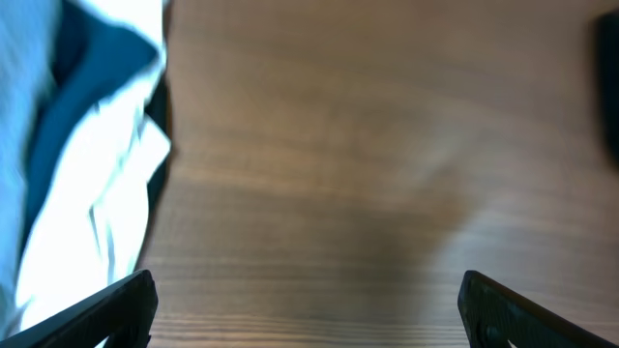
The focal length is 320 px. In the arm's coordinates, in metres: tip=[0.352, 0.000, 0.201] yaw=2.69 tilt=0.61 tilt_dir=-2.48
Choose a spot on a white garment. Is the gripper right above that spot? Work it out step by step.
White garment: pixel (89, 227)
Going straight down, the gripper lands at: (241, 228)
Gap right in the picture ≈ -0.118 m
Gap up in the picture ≈ 0.004 m
Picture right, in the arm's axes = (cos(yaw), sin(yaw)) = (cos(2.69), sin(2.69)) = (-0.900, 0.436)
Picture up, in the arm's axes = (-sin(yaw), cos(yaw)) = (-0.436, -0.900)
Move = gap right × picture right + gap up × picture up = -0.118 × (-0.900, 0.436) + 0.004 × (-0.436, -0.900) = (0.104, -0.055) m
Goal = tip + move = (0.352, 0.000) + (0.104, -0.055) = (0.456, -0.055) m
Length of the move = √(0.104² + (-0.055)²) = 0.118 m
Lined up (within 0.02 m)? 0.118 ≥ 0.02, so no
